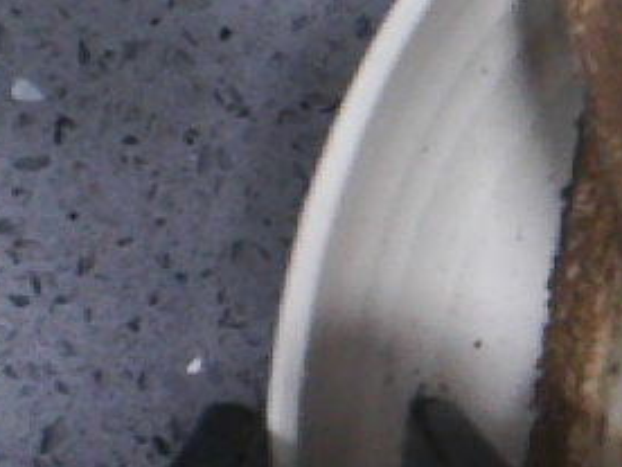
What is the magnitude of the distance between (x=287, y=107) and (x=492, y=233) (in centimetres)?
3.1

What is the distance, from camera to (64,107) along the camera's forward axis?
0.14 meters

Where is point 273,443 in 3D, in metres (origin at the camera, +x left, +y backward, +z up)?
(0.004, -0.114, -0.022)

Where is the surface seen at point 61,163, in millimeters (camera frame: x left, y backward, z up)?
(30, -136, 9)

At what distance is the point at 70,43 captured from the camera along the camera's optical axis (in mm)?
136

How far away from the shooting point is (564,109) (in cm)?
14.9

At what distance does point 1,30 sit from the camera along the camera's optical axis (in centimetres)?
13.5

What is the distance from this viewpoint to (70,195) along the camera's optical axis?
0.445ft

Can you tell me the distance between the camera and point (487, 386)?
0.471ft

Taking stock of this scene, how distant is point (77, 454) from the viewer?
0.442 ft

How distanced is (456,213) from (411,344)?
1.8 centimetres

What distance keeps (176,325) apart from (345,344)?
23 mm

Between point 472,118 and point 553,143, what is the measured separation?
1.4 centimetres

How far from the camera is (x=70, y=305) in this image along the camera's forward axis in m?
0.14

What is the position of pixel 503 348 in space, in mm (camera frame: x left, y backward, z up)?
(-25, -145, -15)

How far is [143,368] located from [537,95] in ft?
0.20

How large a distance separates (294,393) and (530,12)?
0.06 metres

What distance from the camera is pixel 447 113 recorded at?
138 millimetres
